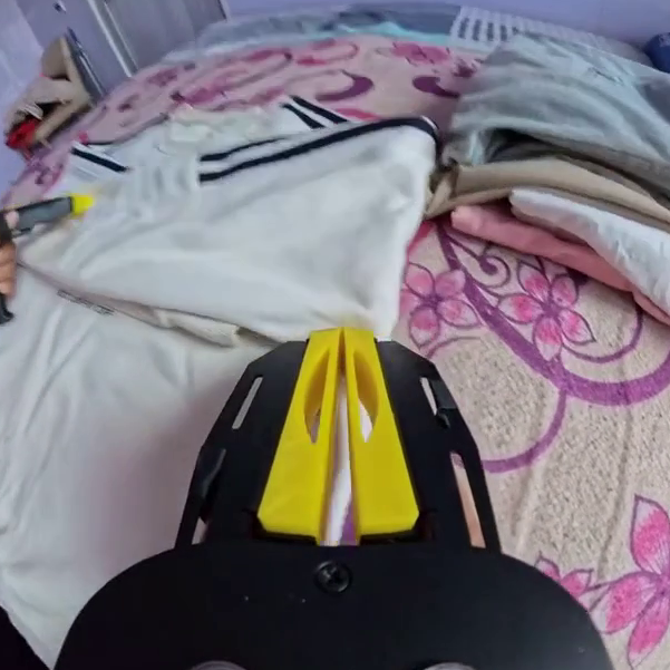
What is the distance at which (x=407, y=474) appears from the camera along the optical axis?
0.222 feet

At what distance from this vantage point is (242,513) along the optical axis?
0.060 m

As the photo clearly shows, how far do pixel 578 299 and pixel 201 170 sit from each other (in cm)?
33.8

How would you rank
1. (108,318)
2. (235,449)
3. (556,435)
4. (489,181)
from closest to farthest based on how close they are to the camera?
1. (235,449)
2. (556,435)
3. (489,181)
4. (108,318)

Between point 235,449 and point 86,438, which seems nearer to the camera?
point 235,449

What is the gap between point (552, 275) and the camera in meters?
0.197

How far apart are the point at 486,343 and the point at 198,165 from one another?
29.4 cm

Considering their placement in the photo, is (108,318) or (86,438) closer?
(86,438)

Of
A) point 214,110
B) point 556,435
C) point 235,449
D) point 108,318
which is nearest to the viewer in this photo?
point 235,449

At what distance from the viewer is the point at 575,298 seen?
0.189 m

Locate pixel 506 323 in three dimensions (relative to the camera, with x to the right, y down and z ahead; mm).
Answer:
(112, -7, 189)

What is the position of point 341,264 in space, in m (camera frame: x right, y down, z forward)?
(0.004, -0.045, 0.199)

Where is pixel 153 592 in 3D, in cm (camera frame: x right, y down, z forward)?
(-3.2, 4.6, 3.9)

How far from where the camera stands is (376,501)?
0.063 m

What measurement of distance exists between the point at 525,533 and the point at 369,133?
0.291m

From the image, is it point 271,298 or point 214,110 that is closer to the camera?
point 271,298

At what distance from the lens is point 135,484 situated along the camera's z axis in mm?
175

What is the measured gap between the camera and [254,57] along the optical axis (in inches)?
20.71

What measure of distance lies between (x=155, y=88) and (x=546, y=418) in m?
0.962

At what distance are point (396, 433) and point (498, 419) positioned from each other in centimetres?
12.3

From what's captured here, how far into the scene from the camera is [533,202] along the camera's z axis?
0.562 feet

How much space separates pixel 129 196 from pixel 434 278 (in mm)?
322

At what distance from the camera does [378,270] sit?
190 millimetres
